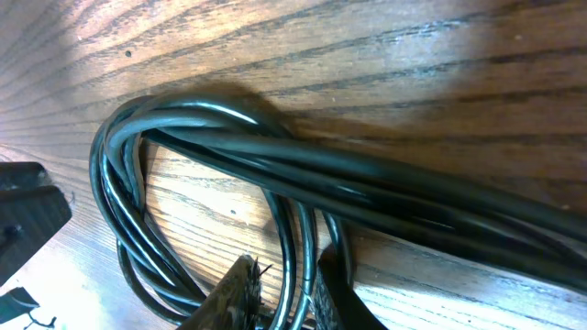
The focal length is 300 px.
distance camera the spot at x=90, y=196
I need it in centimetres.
16.9 centimeters

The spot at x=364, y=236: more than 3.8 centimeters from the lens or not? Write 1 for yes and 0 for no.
1

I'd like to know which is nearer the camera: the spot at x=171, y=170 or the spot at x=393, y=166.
the spot at x=393, y=166

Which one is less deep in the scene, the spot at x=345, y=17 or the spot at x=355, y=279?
the spot at x=345, y=17

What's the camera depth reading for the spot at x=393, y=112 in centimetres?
6.1 centimeters

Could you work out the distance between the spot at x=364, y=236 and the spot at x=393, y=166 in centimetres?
2.7 centimeters

